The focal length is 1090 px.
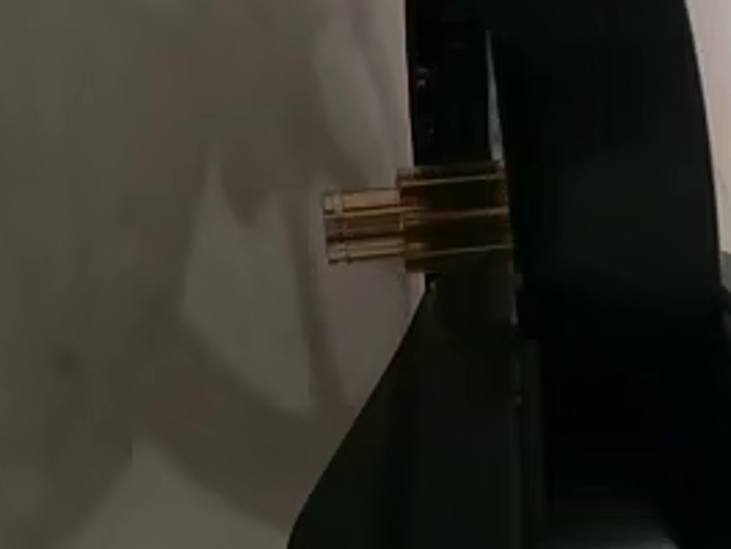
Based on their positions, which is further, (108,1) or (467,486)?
(108,1)

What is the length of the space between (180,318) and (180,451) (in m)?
0.02

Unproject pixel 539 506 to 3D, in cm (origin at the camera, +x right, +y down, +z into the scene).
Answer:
(1.0, 1.4, 6.4)

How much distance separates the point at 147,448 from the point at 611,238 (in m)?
0.07

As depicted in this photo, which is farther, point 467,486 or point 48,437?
point 48,437

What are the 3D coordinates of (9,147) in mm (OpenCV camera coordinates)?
(-36, -13, 113)

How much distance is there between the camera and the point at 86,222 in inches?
4.81

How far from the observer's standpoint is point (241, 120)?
0.16 metres

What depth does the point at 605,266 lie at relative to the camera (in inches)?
2.83

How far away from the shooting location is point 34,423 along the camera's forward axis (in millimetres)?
110

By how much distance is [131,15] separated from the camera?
0.14m

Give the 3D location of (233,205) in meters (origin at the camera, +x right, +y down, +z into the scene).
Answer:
(-0.018, -0.010, 0.151)

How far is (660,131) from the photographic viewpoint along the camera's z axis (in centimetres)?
7.2

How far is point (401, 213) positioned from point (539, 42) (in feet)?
0.10

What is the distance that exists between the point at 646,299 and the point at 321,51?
0.394ft

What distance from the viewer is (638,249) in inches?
2.83

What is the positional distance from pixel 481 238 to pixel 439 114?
0.06m

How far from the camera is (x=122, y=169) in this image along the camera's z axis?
5.09 inches

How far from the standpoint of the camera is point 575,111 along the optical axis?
0.07 m
